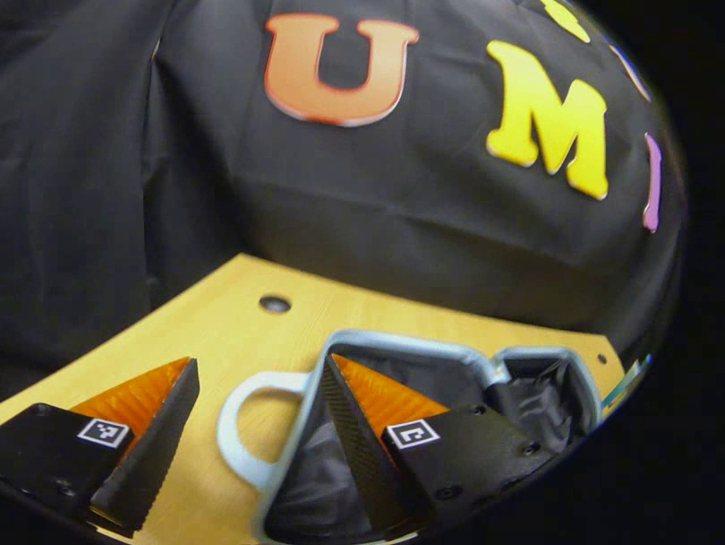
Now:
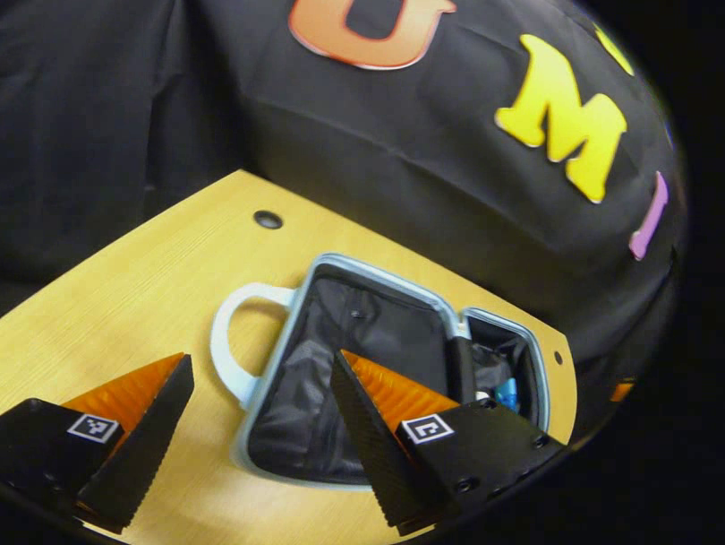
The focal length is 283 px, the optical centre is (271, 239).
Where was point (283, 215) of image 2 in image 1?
[290, 297]
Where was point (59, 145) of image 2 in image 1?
[56, 236]
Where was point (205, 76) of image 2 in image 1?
[191, 159]
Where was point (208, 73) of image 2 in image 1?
[193, 156]
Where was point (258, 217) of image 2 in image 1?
[264, 302]
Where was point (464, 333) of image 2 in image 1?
[502, 377]
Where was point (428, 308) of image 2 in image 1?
[459, 364]
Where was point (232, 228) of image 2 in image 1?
[237, 317]
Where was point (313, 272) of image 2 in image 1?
[328, 351]
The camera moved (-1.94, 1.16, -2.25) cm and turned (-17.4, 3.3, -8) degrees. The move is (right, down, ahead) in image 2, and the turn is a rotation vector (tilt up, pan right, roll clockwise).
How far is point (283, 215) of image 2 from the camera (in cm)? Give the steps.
Same point in image 1: (290, 297)
Lens distortion: too large to triangulate
Depth ~ 48.8 cm
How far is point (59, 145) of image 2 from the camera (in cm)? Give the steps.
Same point in image 1: (56, 236)
Lens distortion: too large to triangulate
Depth ~ 38.8 cm
